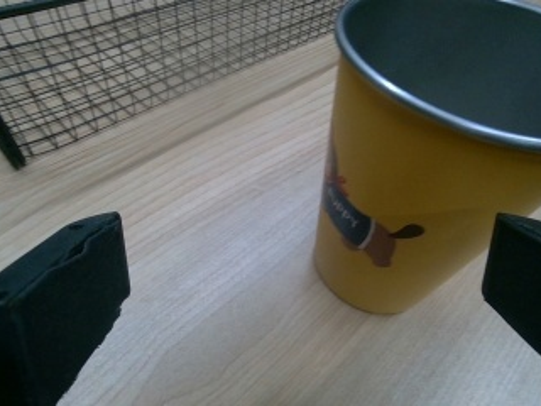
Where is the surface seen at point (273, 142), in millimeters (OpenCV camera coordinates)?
(2, -39, 241)

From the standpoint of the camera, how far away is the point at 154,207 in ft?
0.66

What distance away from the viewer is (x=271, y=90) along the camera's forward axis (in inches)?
10.95

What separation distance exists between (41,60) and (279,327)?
26.7 centimetres

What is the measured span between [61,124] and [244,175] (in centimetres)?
12.3

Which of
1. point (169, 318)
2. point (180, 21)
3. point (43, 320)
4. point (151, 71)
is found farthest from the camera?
point (180, 21)

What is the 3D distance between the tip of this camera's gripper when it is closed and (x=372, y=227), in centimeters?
2.7

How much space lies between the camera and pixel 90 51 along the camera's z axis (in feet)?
0.96

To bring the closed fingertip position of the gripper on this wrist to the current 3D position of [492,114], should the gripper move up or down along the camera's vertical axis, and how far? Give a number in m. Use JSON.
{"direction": "up", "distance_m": 0.036}

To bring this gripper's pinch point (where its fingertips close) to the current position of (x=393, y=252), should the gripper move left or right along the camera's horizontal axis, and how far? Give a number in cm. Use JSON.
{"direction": "right", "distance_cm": 3.3}

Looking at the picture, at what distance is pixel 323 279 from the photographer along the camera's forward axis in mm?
178

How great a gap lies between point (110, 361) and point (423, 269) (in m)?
0.13

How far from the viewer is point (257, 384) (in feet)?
0.49

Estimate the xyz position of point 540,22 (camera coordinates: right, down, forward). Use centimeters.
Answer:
(8.8, -5.9, 11.9)

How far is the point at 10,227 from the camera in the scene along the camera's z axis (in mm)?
184

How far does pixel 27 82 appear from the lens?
0.26 metres

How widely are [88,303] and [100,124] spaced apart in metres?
0.20

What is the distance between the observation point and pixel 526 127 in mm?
128

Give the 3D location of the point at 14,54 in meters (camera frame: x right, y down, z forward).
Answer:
(-0.194, -0.112, 0.274)

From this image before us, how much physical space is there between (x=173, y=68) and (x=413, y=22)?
0.668 feet

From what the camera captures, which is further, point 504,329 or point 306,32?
point 306,32

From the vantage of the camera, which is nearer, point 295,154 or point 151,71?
point 295,154

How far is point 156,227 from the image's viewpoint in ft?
0.63

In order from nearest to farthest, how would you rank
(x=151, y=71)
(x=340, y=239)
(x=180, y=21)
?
(x=340, y=239), (x=151, y=71), (x=180, y=21)

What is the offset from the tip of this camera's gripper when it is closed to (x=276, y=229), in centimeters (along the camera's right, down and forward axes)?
(-0.6, 1.2, 8.6)

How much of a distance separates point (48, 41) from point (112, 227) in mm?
294

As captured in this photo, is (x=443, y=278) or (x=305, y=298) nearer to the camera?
(x=443, y=278)
